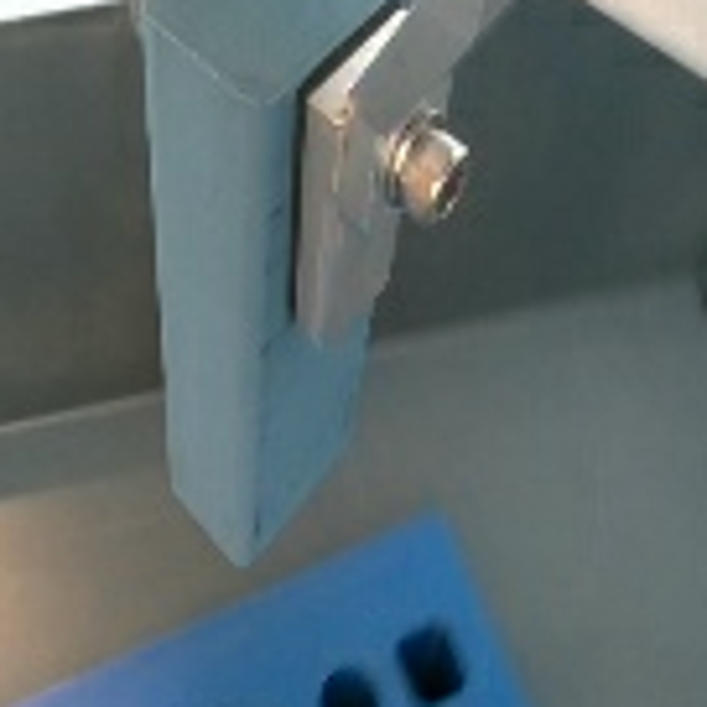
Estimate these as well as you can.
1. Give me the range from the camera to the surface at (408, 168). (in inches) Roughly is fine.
Around 4 inches.
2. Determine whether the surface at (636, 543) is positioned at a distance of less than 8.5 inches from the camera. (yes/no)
No.
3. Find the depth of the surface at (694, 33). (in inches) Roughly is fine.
Roughly 3 inches from the viewpoint.
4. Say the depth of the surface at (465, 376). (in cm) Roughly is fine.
Roughly 43 centimetres from the viewpoint.
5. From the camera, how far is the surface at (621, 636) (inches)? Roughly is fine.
It's about 15 inches away.
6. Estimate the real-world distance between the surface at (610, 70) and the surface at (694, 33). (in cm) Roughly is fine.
Straight line: 34 centimetres.
